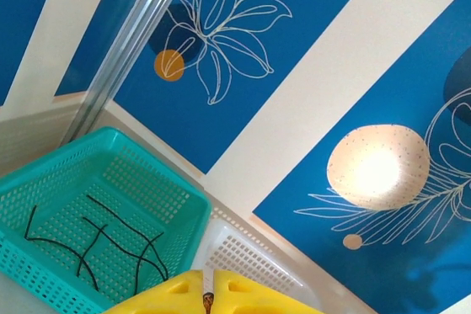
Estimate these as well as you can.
So in this shot, is the teal basket at 94,223 right or left of the white basket at 225,248? Answer in JSON.
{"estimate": "left"}

In this gripper camera view, is the bright glare narrow enough to fit between fingers that open to 100 mm? Answer in JSON.
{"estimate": true}

With respect to the picture, does the teal basket at 94,223 head down or up to reach the bright glare? Answer in JSON.
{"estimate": "up"}

Imagine someone sliding the bright glare over to the white basket at 225,248. Right or left, in the image? Answer in JSON.
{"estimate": "left"}

